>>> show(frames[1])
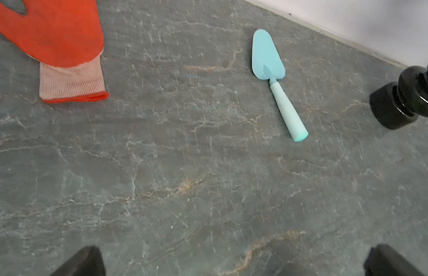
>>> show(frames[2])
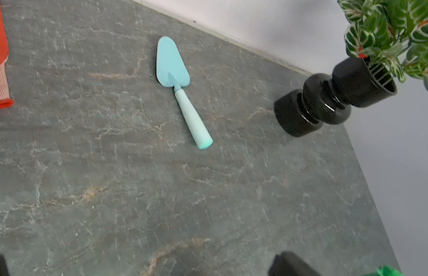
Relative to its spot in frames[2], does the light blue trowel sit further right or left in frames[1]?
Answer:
Right
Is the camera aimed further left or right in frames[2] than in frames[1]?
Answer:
Right
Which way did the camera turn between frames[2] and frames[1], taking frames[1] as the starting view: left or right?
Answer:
Right
